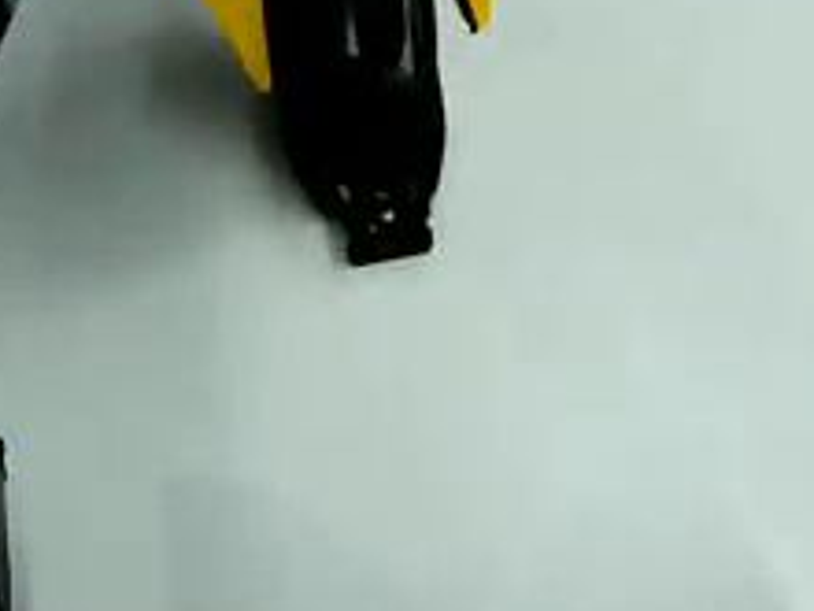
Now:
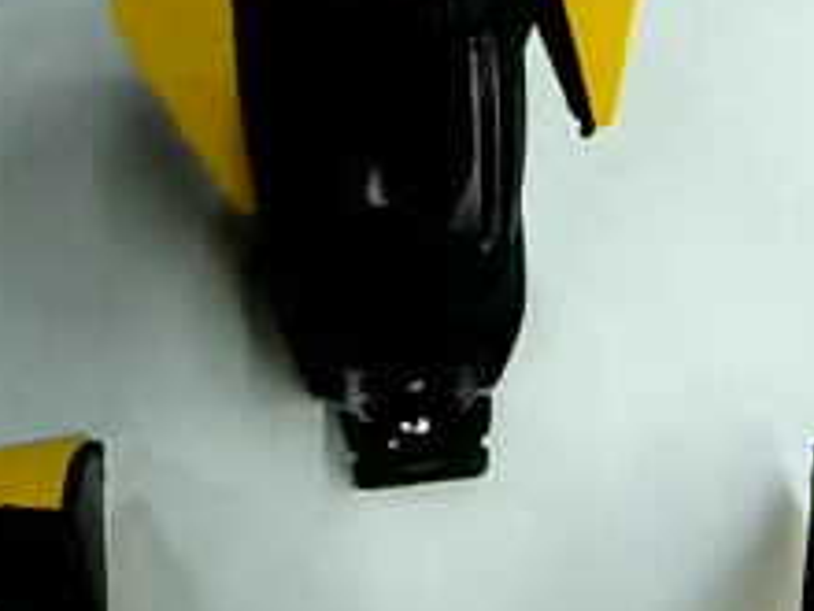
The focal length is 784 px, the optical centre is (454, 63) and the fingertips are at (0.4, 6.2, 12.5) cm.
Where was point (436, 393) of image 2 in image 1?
[395, 198]
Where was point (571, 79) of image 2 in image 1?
out of view
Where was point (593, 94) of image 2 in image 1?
[475, 5]
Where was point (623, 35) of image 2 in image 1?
out of view
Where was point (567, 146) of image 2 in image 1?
[464, 37]
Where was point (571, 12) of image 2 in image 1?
out of view
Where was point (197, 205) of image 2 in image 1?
[226, 105]
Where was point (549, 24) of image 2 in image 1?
out of view
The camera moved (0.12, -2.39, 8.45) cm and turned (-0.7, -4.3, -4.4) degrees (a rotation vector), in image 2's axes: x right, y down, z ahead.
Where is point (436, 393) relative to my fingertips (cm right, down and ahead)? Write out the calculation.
Match in image 1: (395, 198)
Lens distortion: too large to triangulate
Depth by eye ≈ 12.5 cm
Right of the camera ≈ -0.3 cm
Down from the camera ≈ 5.6 cm
From the fingertips = (right, down, depth) − fingertips = (-0.3, 5.6, 12.5) − (0.4, 6.2, 12.5) = (-0.7, -0.6, 0.0) cm
Between the fingers? yes
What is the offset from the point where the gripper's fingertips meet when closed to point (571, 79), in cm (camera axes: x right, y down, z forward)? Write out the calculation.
Match in image 1: out of view, so can't triangulate
Depth by eye ≈ 14.2 cm
Right of the camera = (x − centre x) × depth ÷ focal length = (571 − 454) × 14.2 ÷ 784 = 2.1 cm
Down from the camera = (y − centre y) × depth ÷ focal length = (79 − 63) × 14.2 ÷ 784 = 0.3 cm
From the fingertips = (right, down, depth) − fingertips = (2.1, 0.3, 14.2) − (0.4, 6.2, 12.5) = (1.7, -5.9, 1.7) cm
Between the fingers? no
